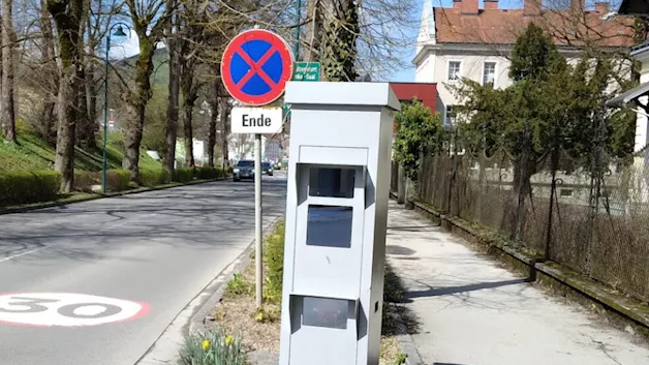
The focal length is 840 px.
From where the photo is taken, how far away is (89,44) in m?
32.7

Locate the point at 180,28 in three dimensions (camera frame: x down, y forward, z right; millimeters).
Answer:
(-6648, 36118, -6249)

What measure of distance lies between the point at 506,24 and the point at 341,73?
72.1 meters

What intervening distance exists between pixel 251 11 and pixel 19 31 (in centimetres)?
2953

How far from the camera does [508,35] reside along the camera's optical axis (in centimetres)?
8017

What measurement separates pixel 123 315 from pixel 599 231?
19.5 ft

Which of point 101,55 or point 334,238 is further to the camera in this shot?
point 101,55

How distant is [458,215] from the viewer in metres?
22.2

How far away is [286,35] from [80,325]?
5.33 meters

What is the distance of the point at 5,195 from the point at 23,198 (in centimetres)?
131

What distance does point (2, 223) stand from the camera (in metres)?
19.4

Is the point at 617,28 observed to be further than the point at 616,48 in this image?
Yes

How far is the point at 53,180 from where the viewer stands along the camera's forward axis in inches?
1115

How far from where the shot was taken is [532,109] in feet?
83.4

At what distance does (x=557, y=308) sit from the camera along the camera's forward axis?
417 inches

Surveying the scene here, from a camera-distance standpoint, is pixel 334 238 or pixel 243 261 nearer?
pixel 334 238

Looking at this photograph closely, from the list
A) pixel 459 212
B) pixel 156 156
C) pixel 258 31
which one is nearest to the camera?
pixel 258 31

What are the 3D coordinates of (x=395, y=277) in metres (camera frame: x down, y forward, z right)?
(1.44, 12.80, 1.04)

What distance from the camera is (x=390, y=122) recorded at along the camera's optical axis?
5.64 m

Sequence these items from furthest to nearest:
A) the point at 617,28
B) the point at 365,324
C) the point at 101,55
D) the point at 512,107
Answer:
the point at 617,28
the point at 101,55
the point at 512,107
the point at 365,324

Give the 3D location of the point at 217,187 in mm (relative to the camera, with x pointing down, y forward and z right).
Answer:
(292, 48182, -6209)

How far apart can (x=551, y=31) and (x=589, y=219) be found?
94.3 ft

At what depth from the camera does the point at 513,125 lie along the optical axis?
25.6 metres
